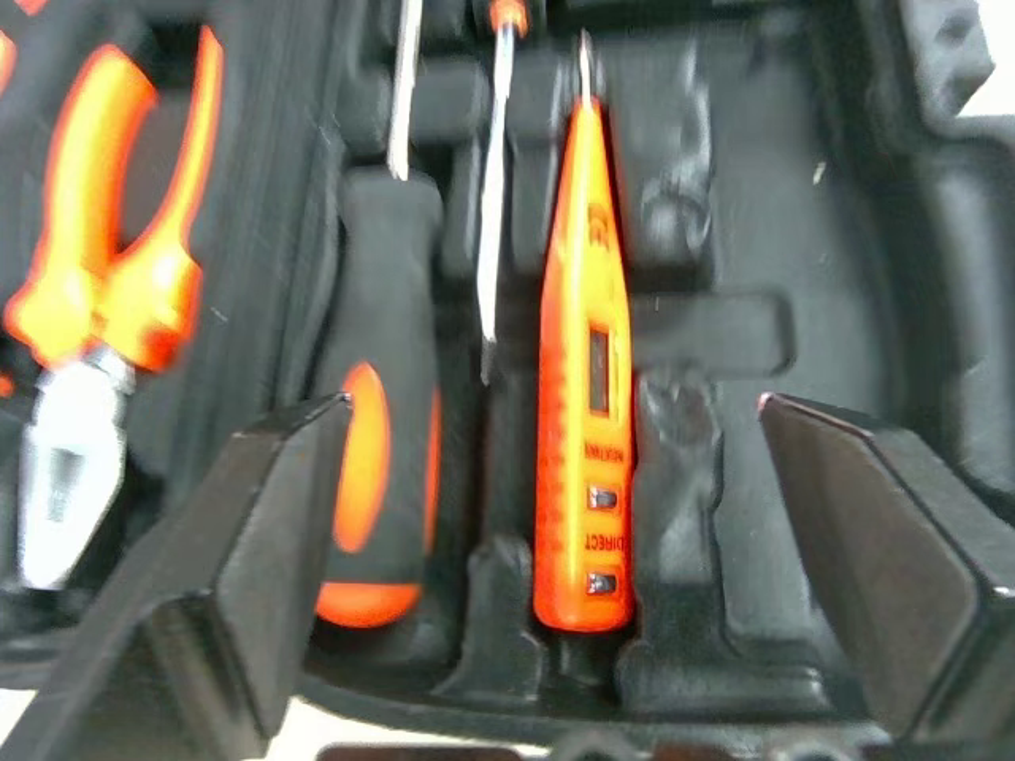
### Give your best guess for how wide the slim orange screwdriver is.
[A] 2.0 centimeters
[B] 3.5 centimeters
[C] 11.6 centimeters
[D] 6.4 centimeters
A

